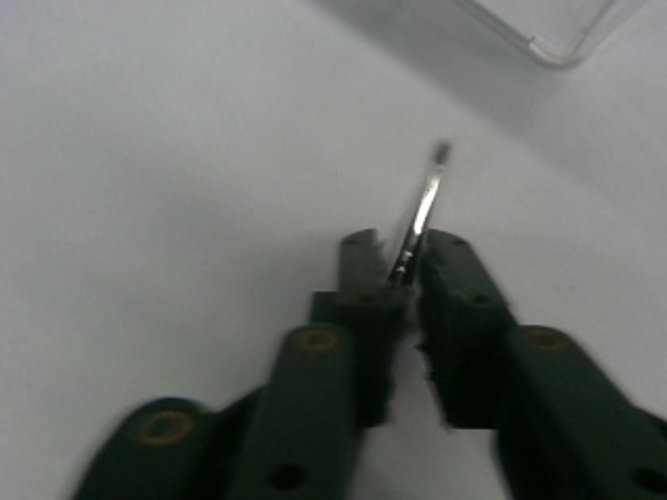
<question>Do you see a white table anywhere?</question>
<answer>Yes.</answer>
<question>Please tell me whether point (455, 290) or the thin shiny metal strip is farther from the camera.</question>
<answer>The thin shiny metal strip.</answer>
